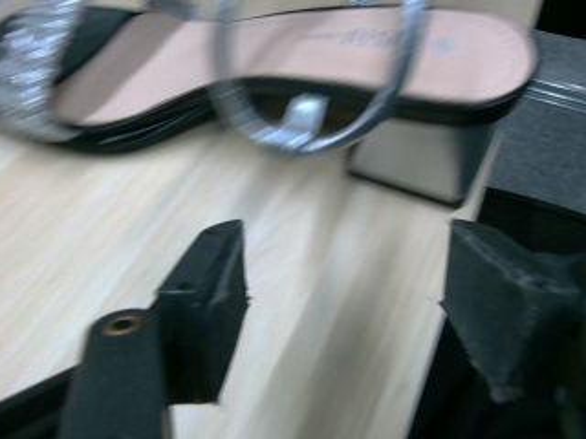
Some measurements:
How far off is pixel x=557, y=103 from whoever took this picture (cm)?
79.3
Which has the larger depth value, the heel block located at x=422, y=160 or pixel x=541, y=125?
pixel x=541, y=125
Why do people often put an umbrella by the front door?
So that it's easy to grab on the way out when it's raining.
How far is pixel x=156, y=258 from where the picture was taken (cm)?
16.0
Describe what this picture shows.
A strappy sandal with a pink insole and a block heel rests on a pale wood-grain surface, with the dark jaws of a gripper in the foreground.
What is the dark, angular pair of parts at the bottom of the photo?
They are the jaws of a gripper.
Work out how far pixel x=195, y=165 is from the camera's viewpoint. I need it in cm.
18.3
